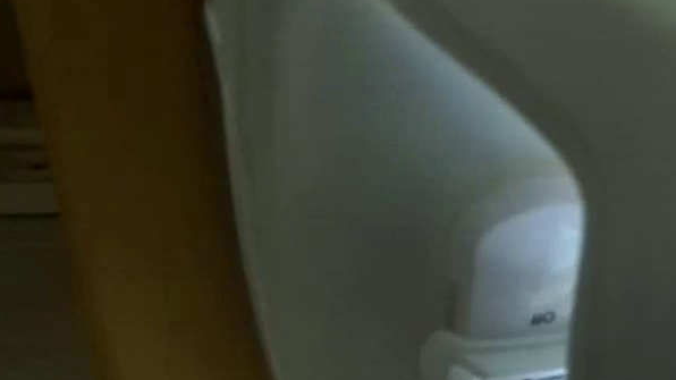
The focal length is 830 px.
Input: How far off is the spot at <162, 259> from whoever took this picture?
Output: approximately 194 mm
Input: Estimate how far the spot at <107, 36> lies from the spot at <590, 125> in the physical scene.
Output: approximately 116 mm
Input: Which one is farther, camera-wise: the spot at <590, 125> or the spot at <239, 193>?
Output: the spot at <239, 193>
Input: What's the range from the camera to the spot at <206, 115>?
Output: approximately 181 mm
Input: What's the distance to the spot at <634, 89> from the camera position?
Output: approximately 74 mm
